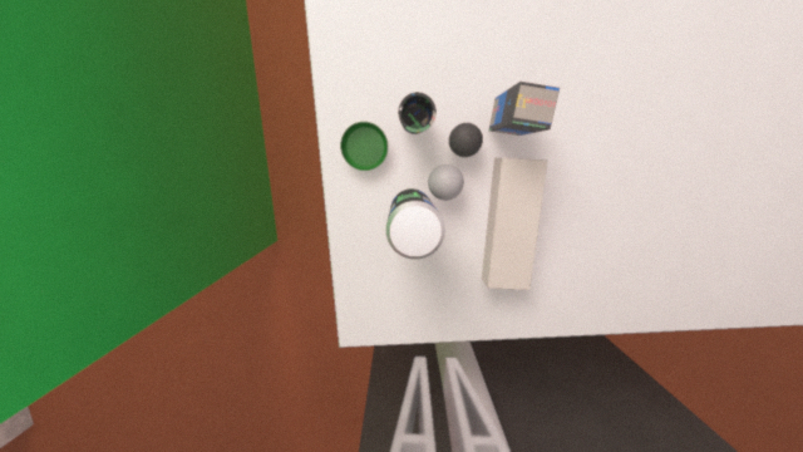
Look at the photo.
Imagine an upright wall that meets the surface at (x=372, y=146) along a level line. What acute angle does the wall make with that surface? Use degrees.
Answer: 90
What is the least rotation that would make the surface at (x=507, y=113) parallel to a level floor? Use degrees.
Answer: 89
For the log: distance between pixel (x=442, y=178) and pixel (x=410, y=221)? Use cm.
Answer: 10.5
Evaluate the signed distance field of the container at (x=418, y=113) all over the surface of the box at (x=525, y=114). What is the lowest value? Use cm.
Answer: 7.1
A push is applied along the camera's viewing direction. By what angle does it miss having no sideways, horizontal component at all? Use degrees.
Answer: 12
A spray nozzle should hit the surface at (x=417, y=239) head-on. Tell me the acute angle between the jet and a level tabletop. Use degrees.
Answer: 90
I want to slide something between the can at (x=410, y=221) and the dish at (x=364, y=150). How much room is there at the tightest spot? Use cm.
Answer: 4.0
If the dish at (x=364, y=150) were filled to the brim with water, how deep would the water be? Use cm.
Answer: 1.1
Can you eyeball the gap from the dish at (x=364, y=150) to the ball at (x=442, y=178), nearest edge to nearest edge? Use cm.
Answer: 5.6
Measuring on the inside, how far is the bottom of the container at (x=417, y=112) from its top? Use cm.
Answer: 5.6
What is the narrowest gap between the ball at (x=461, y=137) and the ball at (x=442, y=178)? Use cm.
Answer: 1.3
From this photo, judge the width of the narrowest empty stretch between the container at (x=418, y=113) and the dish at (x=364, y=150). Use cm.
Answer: 2.2
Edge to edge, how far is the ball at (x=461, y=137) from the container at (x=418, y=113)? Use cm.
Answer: 2.6
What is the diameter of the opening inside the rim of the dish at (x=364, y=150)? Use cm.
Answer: 5.5
